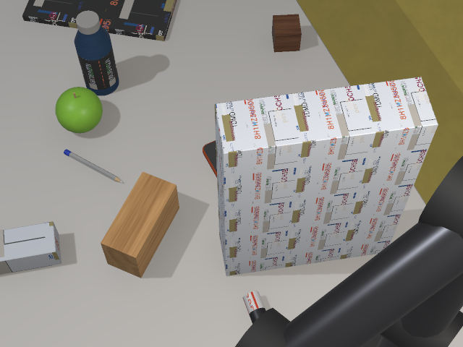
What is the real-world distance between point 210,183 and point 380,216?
0.25 metres

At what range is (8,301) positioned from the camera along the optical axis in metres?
0.97

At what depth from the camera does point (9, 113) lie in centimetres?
111.5

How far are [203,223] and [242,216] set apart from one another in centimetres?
18.2

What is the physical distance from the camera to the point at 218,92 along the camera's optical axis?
1.13 meters

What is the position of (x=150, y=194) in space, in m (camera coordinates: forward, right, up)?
(0.976, -0.101, -0.027)

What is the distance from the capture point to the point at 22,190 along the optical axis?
1051 mm

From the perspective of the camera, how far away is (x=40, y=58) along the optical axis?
1.16 metres

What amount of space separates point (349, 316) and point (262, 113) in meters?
0.24

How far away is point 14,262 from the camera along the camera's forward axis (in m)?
0.97

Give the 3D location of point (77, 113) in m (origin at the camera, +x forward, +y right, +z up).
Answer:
(1.051, -0.207, 0.081)

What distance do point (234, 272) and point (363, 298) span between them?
39.6 centimetres

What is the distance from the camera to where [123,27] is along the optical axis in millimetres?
1180

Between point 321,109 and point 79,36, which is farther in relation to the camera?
point 79,36

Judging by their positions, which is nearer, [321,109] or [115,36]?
[321,109]

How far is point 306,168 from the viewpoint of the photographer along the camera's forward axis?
2.568 ft

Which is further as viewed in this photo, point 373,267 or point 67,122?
point 67,122
